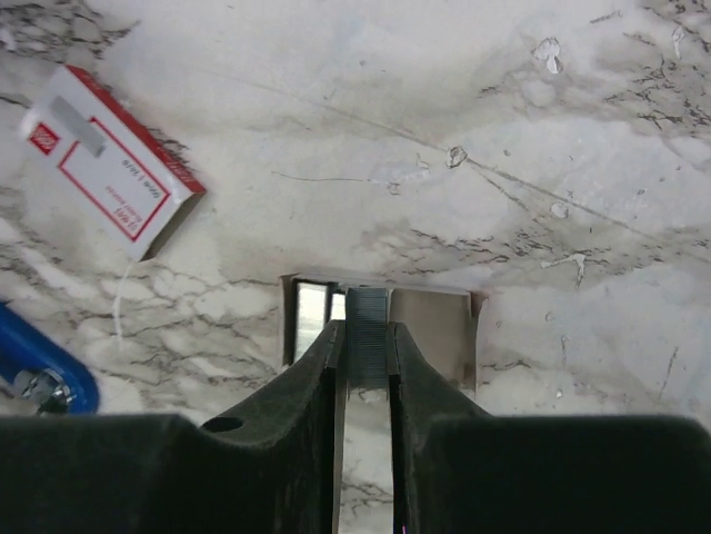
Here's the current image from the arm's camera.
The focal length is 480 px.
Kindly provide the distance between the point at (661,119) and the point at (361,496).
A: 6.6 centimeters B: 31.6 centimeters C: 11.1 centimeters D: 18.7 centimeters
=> D
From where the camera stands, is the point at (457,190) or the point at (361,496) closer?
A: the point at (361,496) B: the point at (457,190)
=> B
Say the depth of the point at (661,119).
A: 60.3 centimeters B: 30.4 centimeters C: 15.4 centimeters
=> C
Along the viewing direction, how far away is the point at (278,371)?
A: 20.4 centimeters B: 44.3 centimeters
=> A
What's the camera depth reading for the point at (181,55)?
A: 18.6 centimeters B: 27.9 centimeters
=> A
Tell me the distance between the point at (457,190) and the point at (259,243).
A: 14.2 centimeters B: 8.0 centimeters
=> B
